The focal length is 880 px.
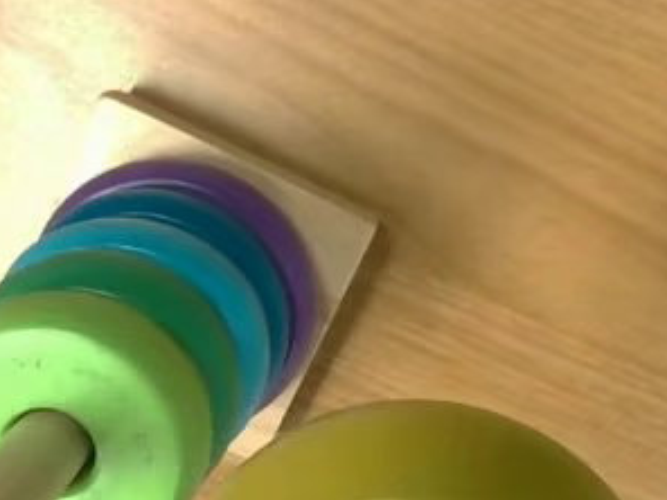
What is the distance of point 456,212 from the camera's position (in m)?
0.263

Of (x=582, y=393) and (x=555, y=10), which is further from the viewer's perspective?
(x=582, y=393)

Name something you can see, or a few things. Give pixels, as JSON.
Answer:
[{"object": "yellow ring", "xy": [413, 487]}, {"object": "stacked rings", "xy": [147, 388]}]

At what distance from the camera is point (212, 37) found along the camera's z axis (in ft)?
0.847

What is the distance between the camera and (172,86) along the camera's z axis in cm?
26.3

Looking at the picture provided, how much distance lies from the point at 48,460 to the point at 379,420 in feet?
0.289

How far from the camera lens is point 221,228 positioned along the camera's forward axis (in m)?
0.213

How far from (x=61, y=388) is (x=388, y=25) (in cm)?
14.4

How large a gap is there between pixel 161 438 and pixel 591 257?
0.504 ft

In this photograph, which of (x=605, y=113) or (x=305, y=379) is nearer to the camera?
(x=605, y=113)

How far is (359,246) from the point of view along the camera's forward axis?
0.817ft

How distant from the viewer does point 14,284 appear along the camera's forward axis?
0.180 metres

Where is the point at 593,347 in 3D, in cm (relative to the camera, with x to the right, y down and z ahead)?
(8.2, 3.1, 26.9)

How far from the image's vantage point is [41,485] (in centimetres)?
14.5

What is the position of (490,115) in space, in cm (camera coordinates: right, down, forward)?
(4.6, -3.9, 25.5)

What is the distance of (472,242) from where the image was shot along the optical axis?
0.264 m
